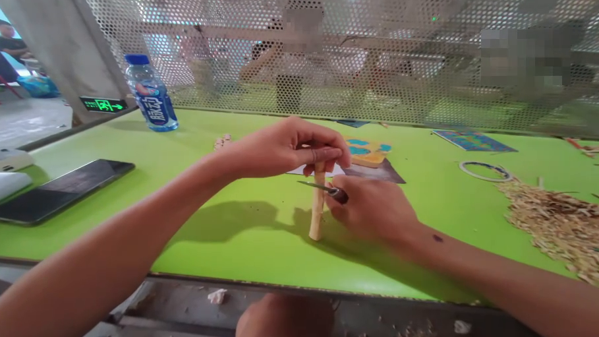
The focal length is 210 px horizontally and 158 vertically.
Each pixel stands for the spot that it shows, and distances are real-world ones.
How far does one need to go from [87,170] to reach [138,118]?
0.357 metres

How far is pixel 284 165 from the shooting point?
0.586 ft

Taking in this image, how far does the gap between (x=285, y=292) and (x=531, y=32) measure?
3.036 meters

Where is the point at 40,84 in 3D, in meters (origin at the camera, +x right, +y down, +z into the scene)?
(-5.127, -2.219, 3.705)

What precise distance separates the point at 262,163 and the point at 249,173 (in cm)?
1.7

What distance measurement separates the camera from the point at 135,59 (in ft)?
1.345

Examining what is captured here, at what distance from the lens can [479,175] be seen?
48.0cm

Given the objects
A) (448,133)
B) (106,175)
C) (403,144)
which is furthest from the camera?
(448,133)

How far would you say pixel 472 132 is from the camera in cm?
75.5

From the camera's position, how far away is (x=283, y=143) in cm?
18.0

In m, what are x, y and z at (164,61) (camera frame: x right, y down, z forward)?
(-0.405, -0.427, 0.588)

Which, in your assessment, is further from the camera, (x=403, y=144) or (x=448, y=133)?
(x=448, y=133)

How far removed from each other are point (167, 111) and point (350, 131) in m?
0.504

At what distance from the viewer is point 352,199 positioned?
8.81 inches

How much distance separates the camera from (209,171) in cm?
17.1

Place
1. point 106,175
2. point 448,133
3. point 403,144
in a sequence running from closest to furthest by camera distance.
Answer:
point 106,175 → point 403,144 → point 448,133

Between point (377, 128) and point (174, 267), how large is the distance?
2.233 ft

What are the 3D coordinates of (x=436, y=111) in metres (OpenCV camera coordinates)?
(0.484, -0.274, 0.786)

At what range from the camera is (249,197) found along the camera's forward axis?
330 mm

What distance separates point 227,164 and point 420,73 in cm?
91.8

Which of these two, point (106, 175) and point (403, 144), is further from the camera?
point (403, 144)

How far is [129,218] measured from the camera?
157 millimetres
